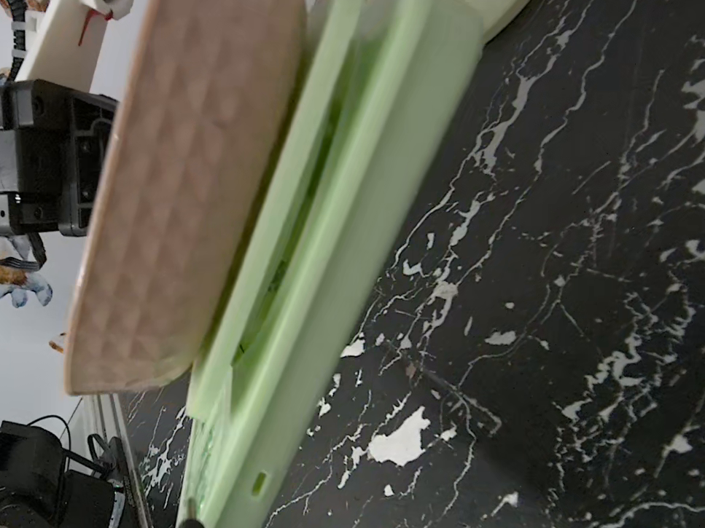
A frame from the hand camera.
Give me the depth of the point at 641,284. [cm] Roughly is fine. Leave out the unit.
26
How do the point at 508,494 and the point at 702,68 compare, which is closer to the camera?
point at 508,494
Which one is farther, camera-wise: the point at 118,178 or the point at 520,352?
point at 520,352
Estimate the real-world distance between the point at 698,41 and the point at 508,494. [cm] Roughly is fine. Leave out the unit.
22
